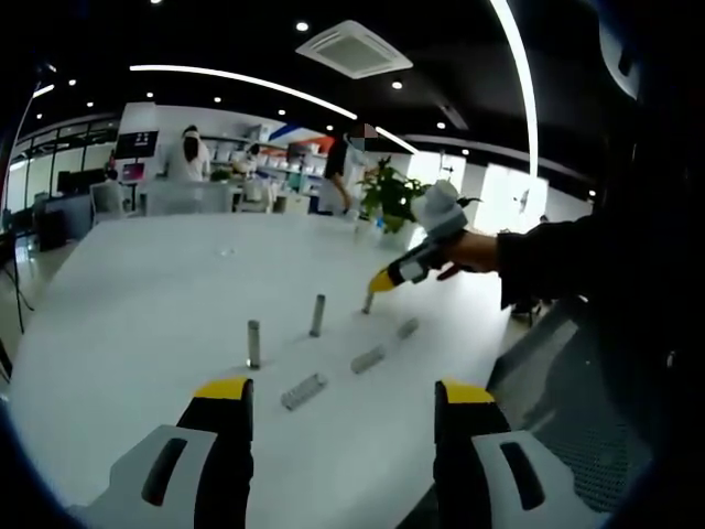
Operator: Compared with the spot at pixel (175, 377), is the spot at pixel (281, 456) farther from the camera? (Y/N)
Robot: N
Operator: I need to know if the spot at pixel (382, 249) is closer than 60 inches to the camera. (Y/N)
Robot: Y
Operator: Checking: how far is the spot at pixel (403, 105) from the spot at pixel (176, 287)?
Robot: 173 inches
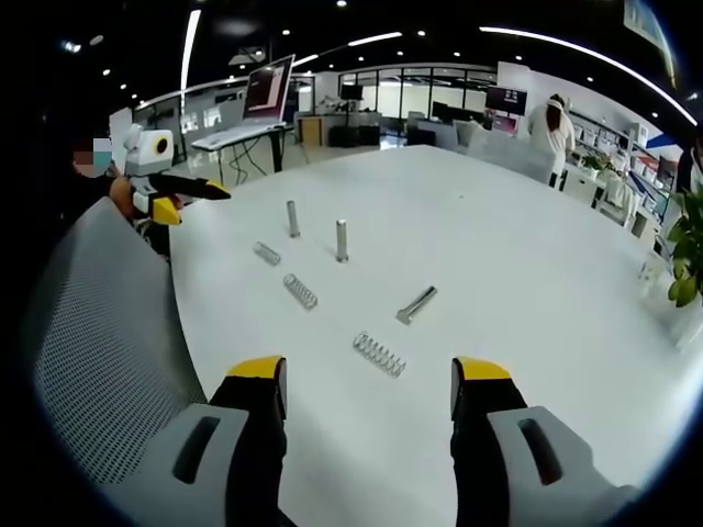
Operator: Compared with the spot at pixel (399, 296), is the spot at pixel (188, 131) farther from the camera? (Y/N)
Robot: Y
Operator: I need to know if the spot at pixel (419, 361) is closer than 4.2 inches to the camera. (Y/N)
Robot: N
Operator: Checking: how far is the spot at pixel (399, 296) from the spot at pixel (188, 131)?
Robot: 223 inches
